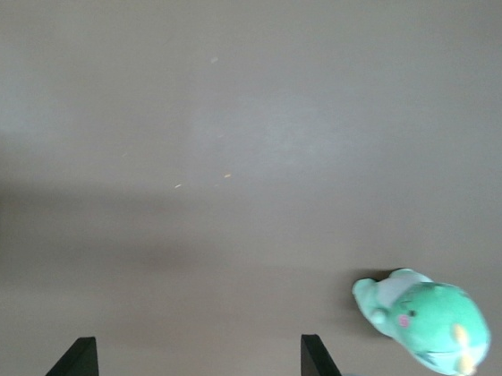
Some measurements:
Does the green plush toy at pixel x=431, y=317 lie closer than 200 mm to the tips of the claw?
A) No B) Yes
A) No

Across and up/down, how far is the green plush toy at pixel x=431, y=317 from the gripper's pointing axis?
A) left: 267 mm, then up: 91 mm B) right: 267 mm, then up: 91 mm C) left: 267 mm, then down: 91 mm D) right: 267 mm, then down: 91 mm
D) right: 267 mm, then down: 91 mm

